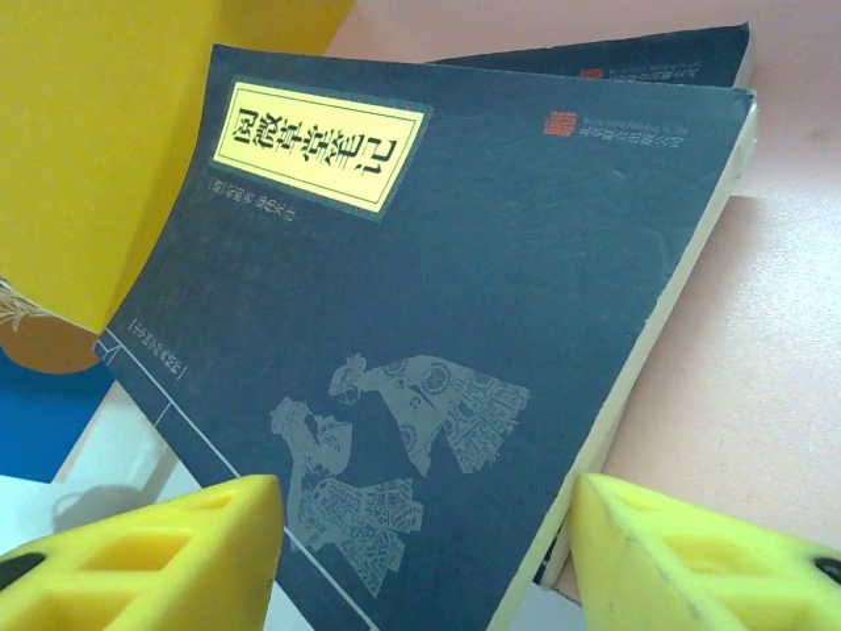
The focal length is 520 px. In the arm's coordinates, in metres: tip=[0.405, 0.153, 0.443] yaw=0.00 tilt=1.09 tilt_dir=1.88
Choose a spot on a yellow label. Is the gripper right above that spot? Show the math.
Yellow label: pixel (326, 143)
Going straight down, the gripper lands at: (453, 510)
Error right in the image ~ -0.031 m
Error up in the image ~ 0.106 m
Image right, in the arm's axes = (cos(yaw), sin(yaw)) = (cos(0.00), sin(0.00)) = (1.000, 0.000)
Image up, in the arm's axes = (-sin(yaw), cos(yaw)) = (0.000, 1.000)
Move = error right * image right + error up * image up = -0.031 * (1.000, 0.000) + 0.106 * (0.000, 1.000) = (-0.031, 0.106) m
Goal = tip + move = (0.405, 0.153) + (-0.031, 0.106) = (0.374, 0.259) m
Length of the move = sqrt((-0.031)**2 + 0.106**2) = 0.110 m
Lined up (within 0.02 m)? 0.110 >= 0.02, so no
